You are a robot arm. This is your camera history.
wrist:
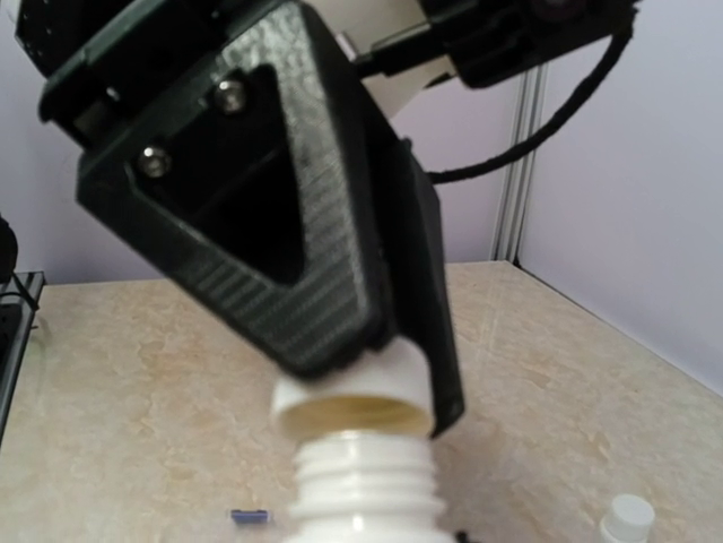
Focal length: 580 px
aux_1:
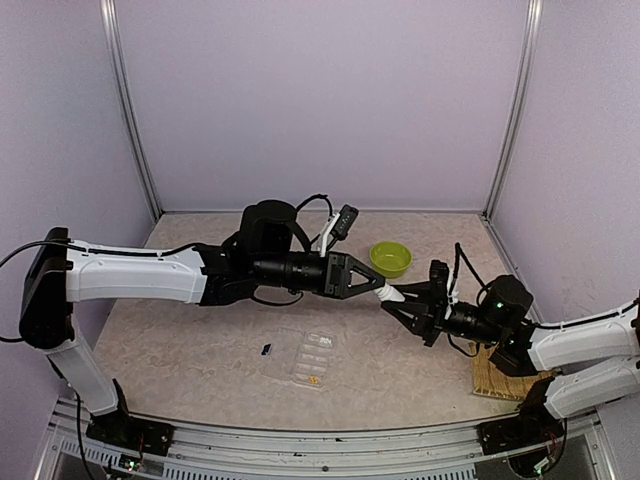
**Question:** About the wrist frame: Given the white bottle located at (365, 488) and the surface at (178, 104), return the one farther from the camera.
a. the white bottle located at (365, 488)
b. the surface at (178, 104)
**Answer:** b.

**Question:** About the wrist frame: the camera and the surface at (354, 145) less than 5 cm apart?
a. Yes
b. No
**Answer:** b.

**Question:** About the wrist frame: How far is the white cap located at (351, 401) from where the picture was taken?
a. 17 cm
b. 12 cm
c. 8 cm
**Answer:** c.

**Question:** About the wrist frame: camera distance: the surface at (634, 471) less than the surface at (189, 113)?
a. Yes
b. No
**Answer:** b.

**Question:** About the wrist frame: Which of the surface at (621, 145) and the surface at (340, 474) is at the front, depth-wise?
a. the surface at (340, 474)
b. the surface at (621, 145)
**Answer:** a.

